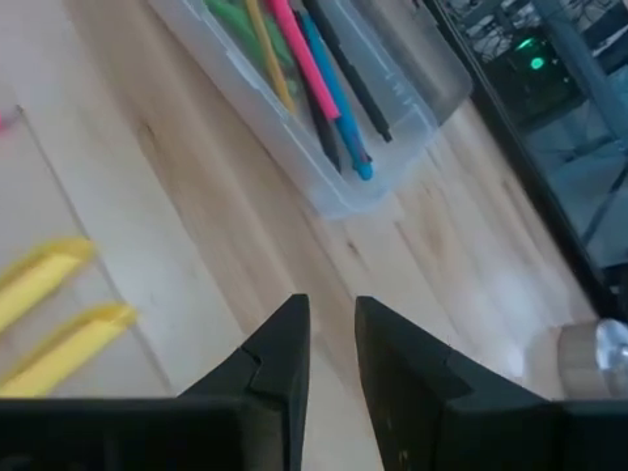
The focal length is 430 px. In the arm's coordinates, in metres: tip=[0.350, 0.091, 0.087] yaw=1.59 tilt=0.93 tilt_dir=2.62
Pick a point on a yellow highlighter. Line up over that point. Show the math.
Yellow highlighter: pixel (34, 276)
Spot straight below the gripper: (181, 357)
Offset right in the picture: about -0.064 m
Offset up in the picture: about 0.023 m
Picture right, in the arm's axes = (cos(yaw), sin(yaw)) = (cos(1.59), sin(1.59)) = (-0.019, 1.000)
Picture up, in the arm's axes = (-sin(yaw), cos(yaw)) = (-1.000, -0.019)
Move = offset right * picture right + offset up * picture up = -0.064 * (-0.019, 1.000) + 0.023 * (-1.000, -0.019) = (-0.022, -0.064) m
Goal = tip + move = (0.350, 0.091) + (-0.022, -0.064) = (0.328, 0.027) m
Distance to move = sqrt((-0.022)^2 + (-0.064)^2) = 0.068 m
Lined up before the move (within 0.02 m)? 0.068 >= 0.02, so no
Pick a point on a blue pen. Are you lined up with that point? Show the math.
Blue pen: pixel (346, 123)
Spot straight below the gripper: (181, 357)
Offset right in the picture: about 0.095 m
Offset up in the picture: about 0.163 m
Picture right, in the arm's axes = (cos(yaw), sin(yaw)) = (cos(1.59), sin(1.59)) = (-0.019, 1.000)
Picture up, in the arm's axes = (-sin(yaw), cos(yaw)) = (-1.000, -0.019)
Move = offset right * picture right + offset up * picture up = 0.095 * (-0.019, 1.000) + 0.163 * (-1.000, -0.019) = (-0.165, 0.092) m
Goal = tip + move = (0.350, 0.091) + (-0.165, 0.092) = (0.185, 0.183) m
Distance to move = sqrt((-0.165)^2 + 0.092^2) = 0.189 m
Lined up (within 0.02 m)? 0.189 >= 0.02, so no
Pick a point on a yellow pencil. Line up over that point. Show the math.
Yellow pencil: pixel (272, 64)
Spot straight below the gripper: (181, 357)
Offset right in the picture: about 0.035 m
Offset up in the picture: about 0.182 m
Picture right, in the arm's axes = (cos(yaw), sin(yaw)) = (cos(1.59), sin(1.59)) = (-0.019, 1.000)
Picture up, in the arm's axes = (-sin(yaw), cos(yaw)) = (-1.000, -0.019)
Move = offset right * picture right + offset up * picture up = 0.035 * (-0.019, 1.000) + 0.182 * (-1.000, -0.019) = (-0.183, 0.032) m
Goal = tip + move = (0.350, 0.091) + (-0.183, 0.032) = (0.167, 0.123) m
Distance to move = sqrt((-0.183)^2 + 0.032^2) = 0.186 m
Lined up before the move (within 0.02 m)? 0.186 >= 0.02, so no
